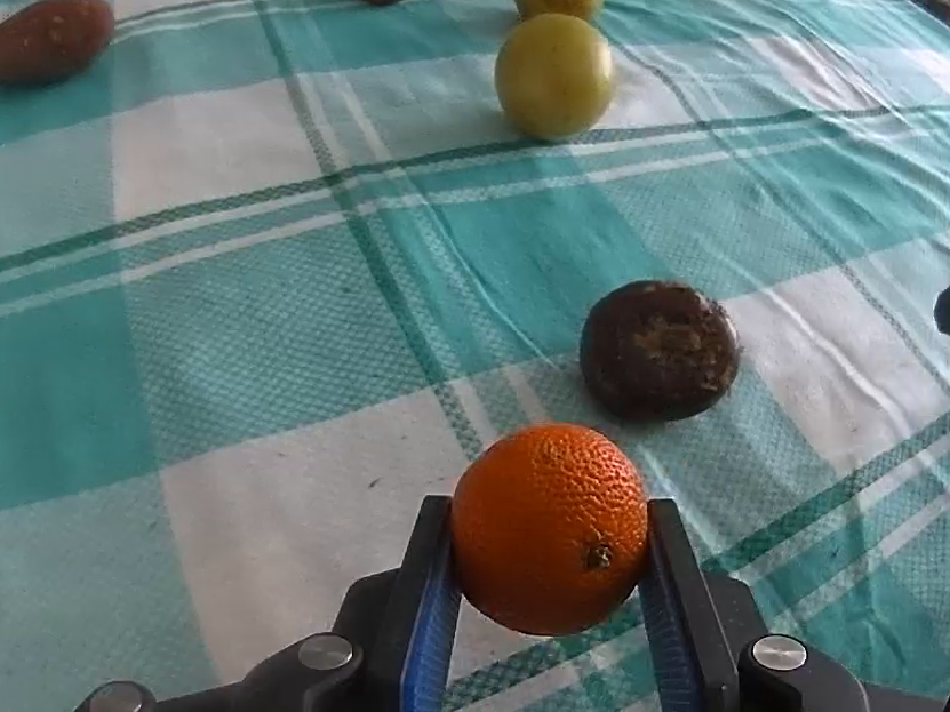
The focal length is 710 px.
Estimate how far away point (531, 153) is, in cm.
27.3
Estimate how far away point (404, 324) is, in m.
0.206
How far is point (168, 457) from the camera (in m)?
0.164
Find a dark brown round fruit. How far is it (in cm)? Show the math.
Location: (657, 351)
Opposite edges: (580, 350), (739, 350)
Span in the image = 739 - 580 = 159 px
Actual span ~ 4.5 cm
Distance from the camera = focal length * actual span / span in the image = 710 * 4.5 / 159 = 20.1 cm
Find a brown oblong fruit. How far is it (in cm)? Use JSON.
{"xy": [48, 41], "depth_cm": 23.4}
